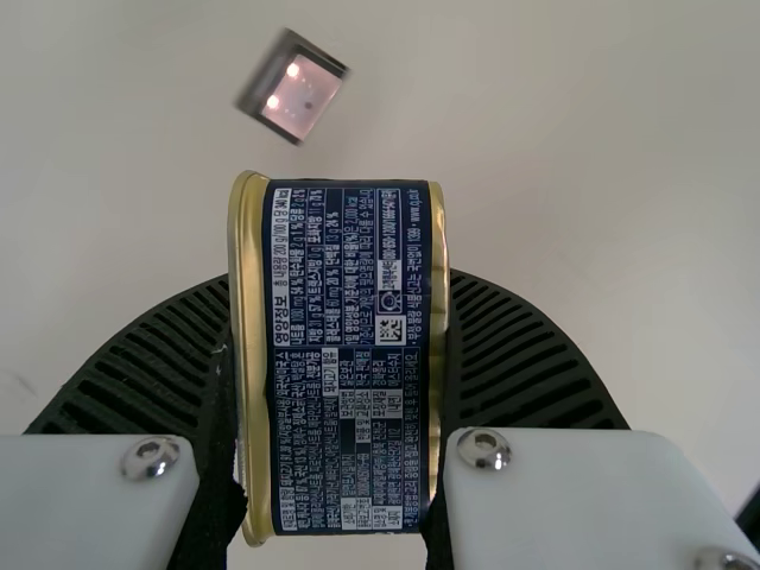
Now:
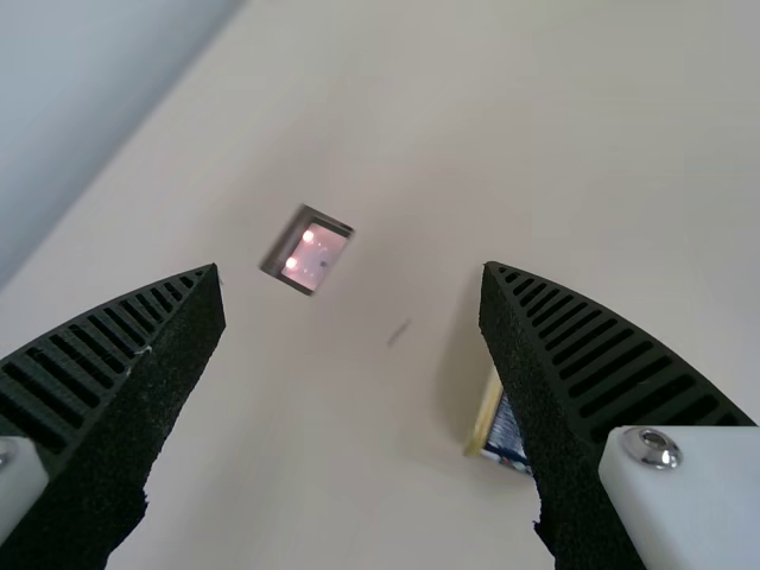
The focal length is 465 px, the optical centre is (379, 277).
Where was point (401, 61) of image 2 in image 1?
out of view
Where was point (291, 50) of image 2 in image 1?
out of view
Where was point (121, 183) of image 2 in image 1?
out of view
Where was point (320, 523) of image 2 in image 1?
hidden
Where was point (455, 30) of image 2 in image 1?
out of view
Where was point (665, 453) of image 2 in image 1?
on the gripper
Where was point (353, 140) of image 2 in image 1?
out of view
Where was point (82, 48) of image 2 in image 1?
out of view
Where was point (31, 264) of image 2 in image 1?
out of view
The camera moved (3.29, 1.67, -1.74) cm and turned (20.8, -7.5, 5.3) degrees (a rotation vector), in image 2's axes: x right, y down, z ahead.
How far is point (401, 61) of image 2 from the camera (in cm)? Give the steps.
Match in image 1: out of view, so can't triangulate
Estimated depth ≈ 39.8 cm
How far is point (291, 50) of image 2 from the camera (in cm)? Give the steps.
Match in image 1: out of view, so can't triangulate
Estimated depth ≈ 42.5 cm
